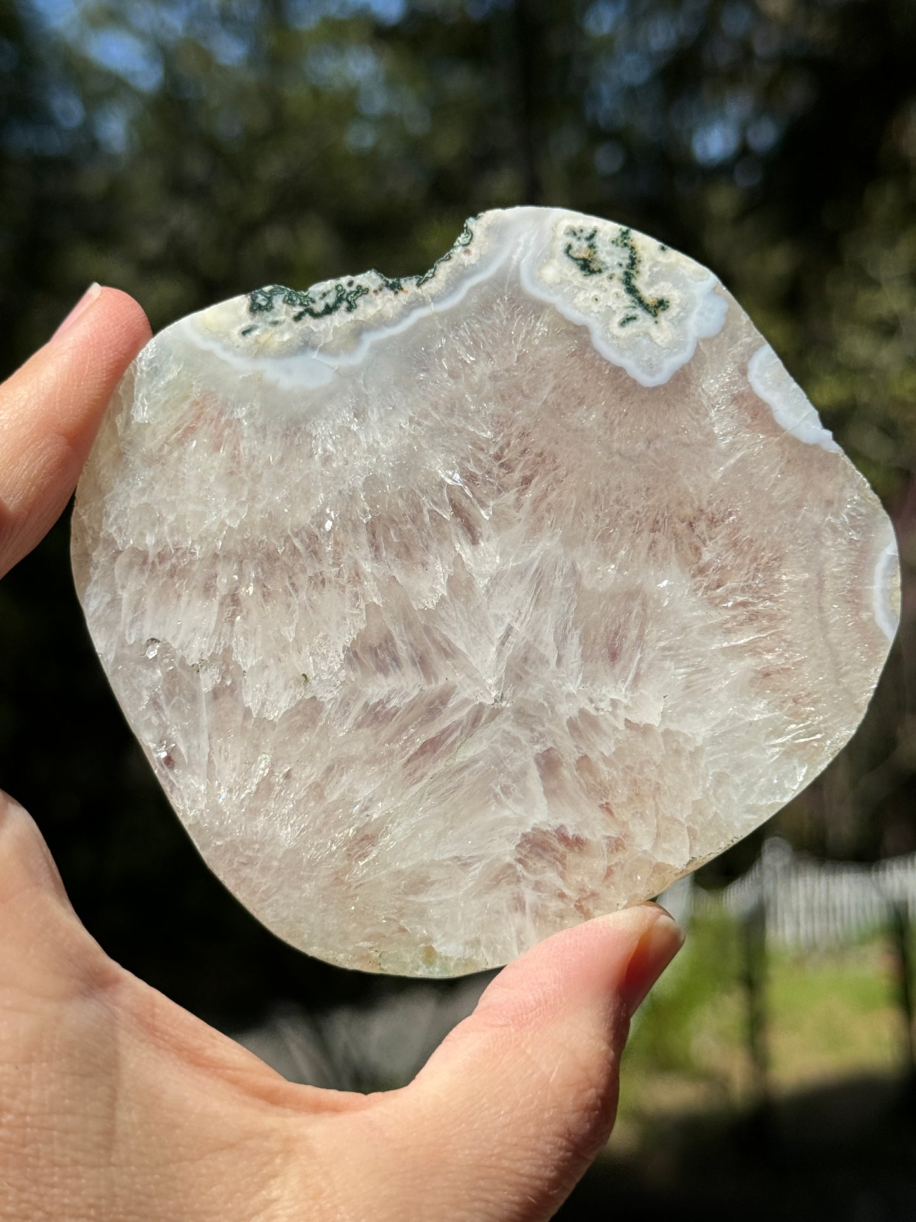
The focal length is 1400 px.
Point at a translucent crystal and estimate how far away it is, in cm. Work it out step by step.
Position in the image: (477, 586)
Edge pixels: (98, 642), (892, 532)
Size in pixels = √((892 − 98)² + (642 − 532)²) = 802 px
Actual size ≈ 9.4 cm
Depth = focal length × actual size / size in pixels = 1400 × 9.4 / 802 = 16.4 cm
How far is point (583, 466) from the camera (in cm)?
16.5
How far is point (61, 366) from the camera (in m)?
0.161
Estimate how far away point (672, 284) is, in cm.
16.6
